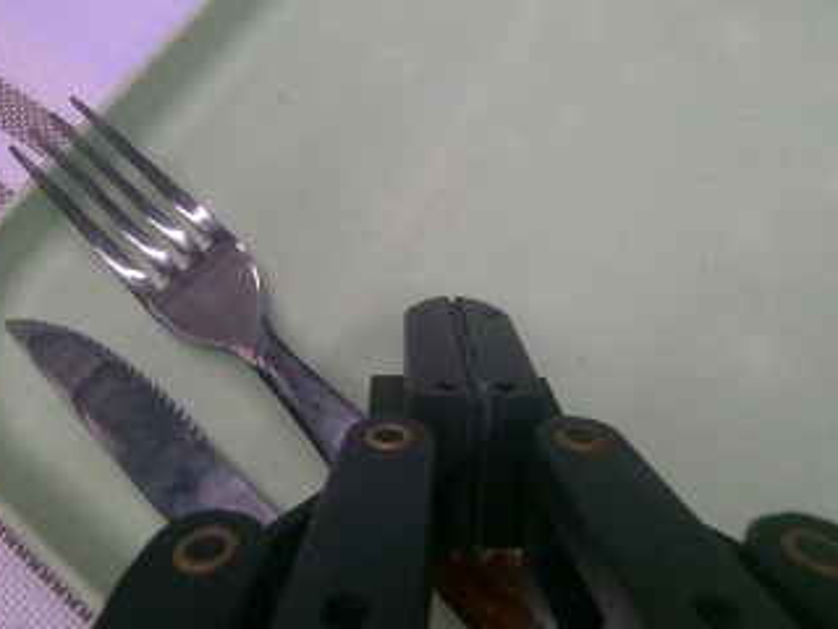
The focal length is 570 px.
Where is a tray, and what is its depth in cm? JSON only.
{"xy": [640, 171], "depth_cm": 12.5}
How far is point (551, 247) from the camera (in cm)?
12.1
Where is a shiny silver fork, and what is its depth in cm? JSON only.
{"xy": [205, 302], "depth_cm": 12.2}
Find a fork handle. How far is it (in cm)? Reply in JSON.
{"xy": [320, 410], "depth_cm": 11.3}
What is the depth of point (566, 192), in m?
0.125
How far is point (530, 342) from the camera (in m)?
0.115
